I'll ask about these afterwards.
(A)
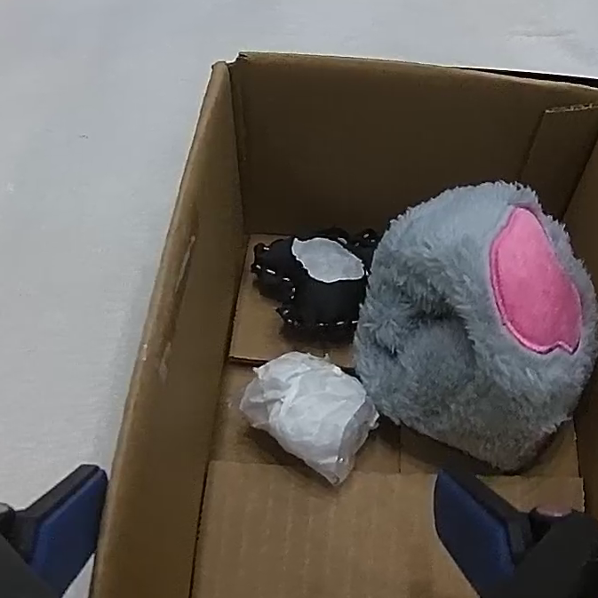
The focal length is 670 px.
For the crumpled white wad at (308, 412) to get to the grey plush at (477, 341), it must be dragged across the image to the right.
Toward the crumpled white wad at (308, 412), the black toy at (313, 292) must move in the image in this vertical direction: down.
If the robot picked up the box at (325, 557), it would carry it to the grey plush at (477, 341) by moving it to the right in the frame.
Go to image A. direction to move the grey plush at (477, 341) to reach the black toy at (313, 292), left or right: left
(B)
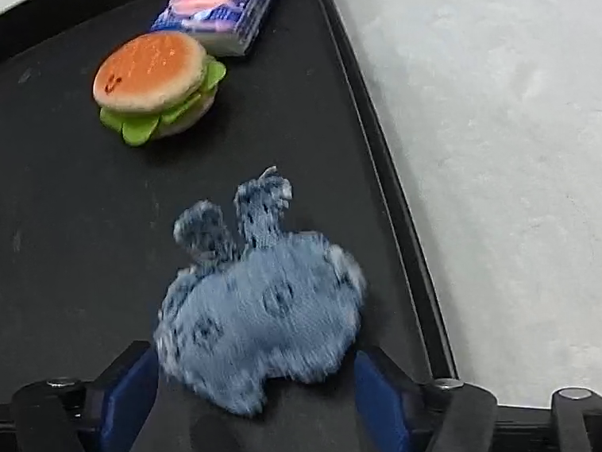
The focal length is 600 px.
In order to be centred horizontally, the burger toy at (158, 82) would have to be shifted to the right.
